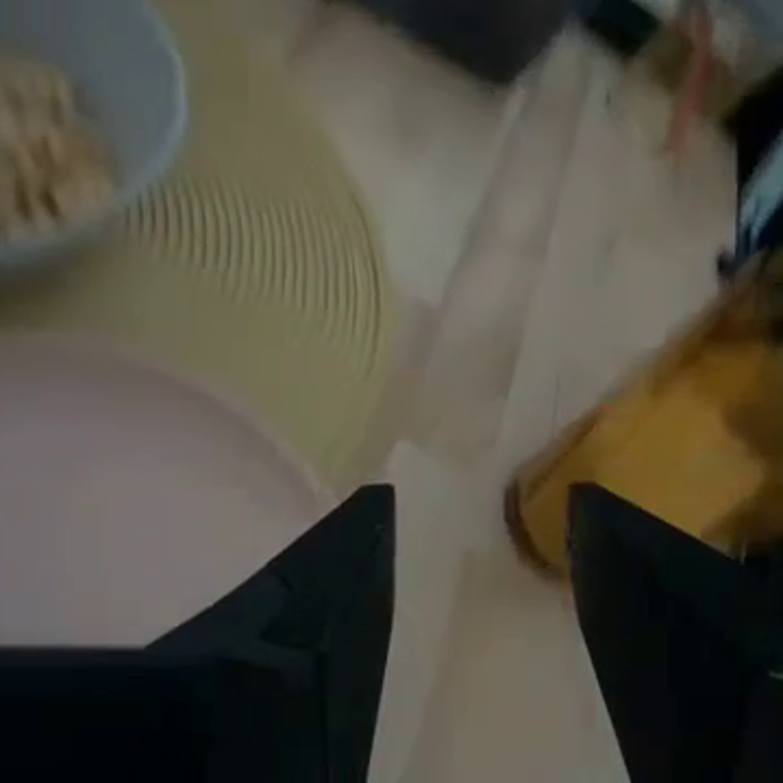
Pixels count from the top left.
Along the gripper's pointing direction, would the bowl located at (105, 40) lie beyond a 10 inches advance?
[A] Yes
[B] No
B
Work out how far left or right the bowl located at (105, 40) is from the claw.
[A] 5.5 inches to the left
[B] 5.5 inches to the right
A
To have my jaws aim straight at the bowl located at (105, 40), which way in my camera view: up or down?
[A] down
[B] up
B
